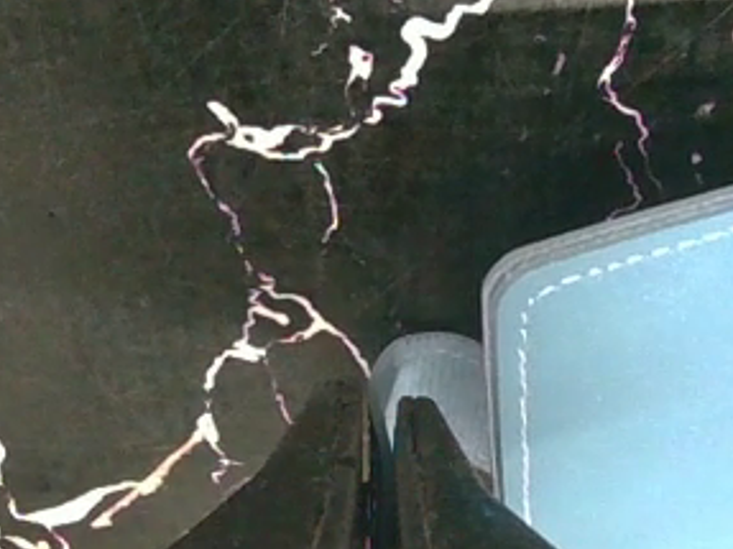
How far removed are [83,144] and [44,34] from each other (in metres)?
0.015

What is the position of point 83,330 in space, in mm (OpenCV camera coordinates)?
(-40, 8, 157)

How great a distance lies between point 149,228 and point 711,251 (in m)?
0.071

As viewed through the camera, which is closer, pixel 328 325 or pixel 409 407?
pixel 409 407

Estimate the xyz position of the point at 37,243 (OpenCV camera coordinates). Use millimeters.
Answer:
(-43, -4, 145)

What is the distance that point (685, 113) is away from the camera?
0.136 meters

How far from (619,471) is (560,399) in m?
0.018

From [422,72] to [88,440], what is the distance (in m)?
0.084

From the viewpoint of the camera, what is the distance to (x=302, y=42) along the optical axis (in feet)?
0.415

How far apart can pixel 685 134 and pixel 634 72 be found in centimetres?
1.3

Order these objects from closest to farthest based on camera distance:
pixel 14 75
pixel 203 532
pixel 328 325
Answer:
pixel 203 532 < pixel 14 75 < pixel 328 325

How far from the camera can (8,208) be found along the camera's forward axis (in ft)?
0.463

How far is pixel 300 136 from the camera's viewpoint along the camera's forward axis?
136 mm

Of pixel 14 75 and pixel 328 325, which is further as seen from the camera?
pixel 328 325

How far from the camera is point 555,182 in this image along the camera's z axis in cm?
14.3

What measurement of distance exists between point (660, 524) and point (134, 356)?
7.8cm

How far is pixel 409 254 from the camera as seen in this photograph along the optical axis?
150 millimetres

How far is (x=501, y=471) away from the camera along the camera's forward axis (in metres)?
0.129

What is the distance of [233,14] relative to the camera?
124 millimetres

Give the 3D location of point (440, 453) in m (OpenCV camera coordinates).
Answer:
(0.008, 0.019, 0.117)

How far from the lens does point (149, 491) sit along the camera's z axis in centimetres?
18.4

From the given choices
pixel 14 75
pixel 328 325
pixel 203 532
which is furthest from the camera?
pixel 328 325
